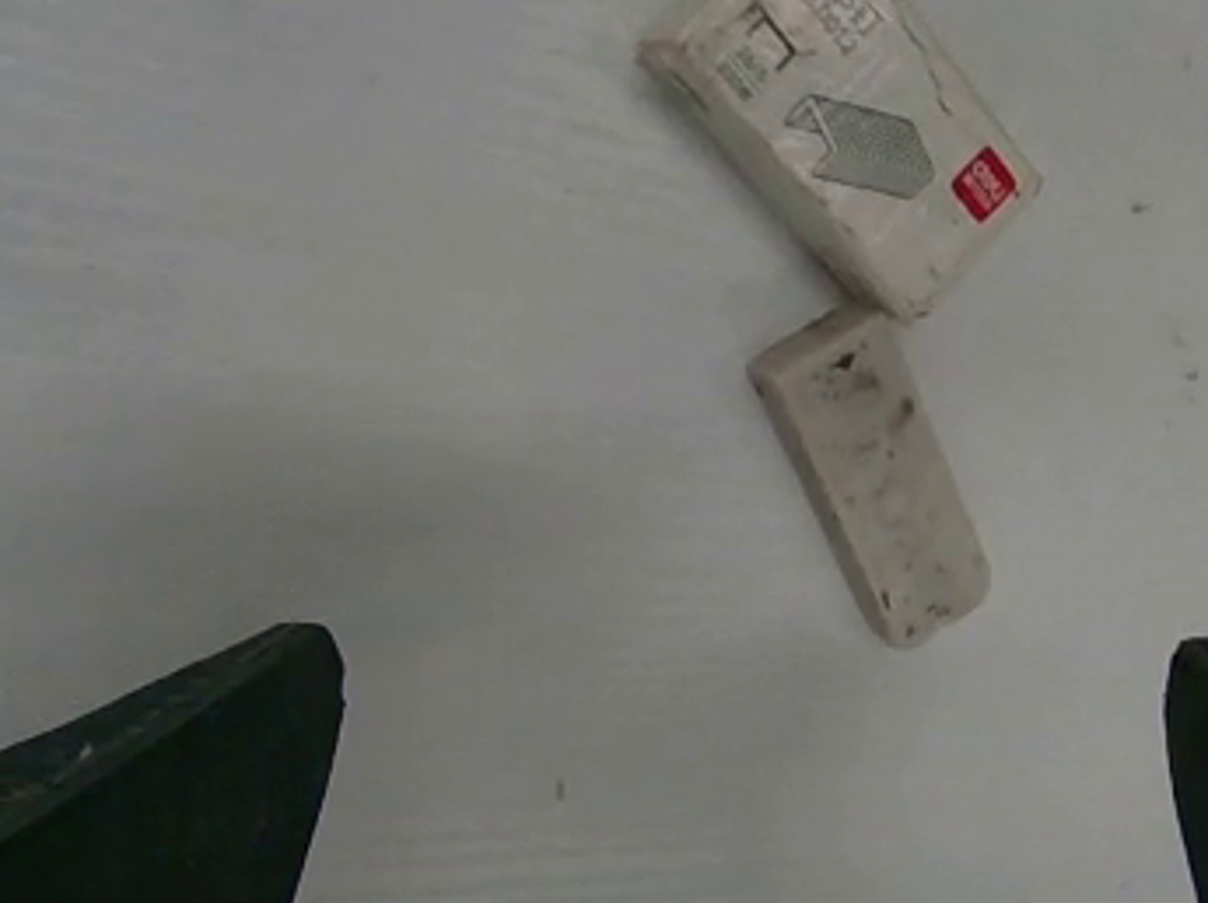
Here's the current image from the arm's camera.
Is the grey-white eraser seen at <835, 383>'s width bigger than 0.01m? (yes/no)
yes
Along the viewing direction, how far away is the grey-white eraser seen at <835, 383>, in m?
That's 0.202m.
